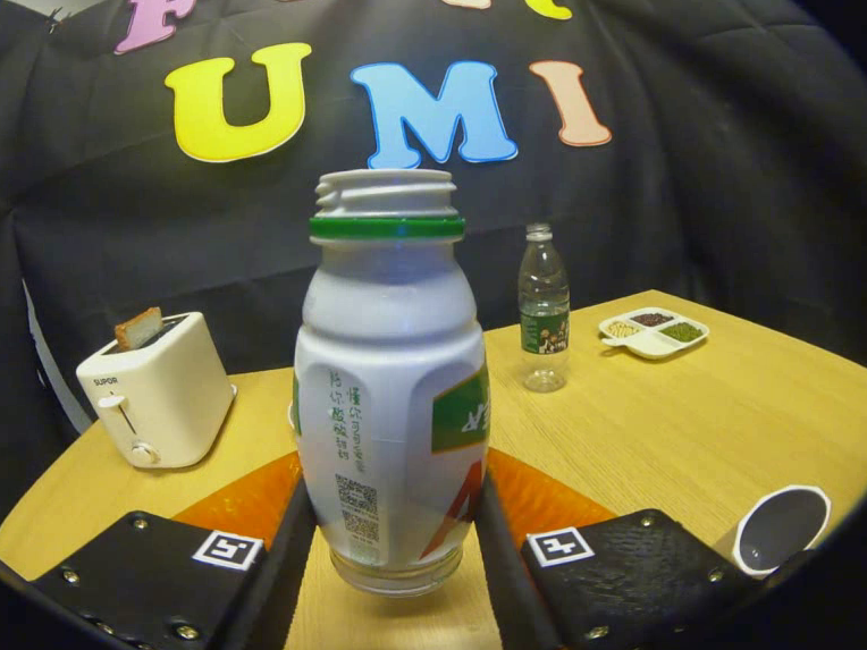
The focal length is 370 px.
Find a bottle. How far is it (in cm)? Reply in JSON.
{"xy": [392, 380], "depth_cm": 7.8}
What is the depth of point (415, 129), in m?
0.680
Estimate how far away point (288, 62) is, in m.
0.592
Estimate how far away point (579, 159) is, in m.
0.770
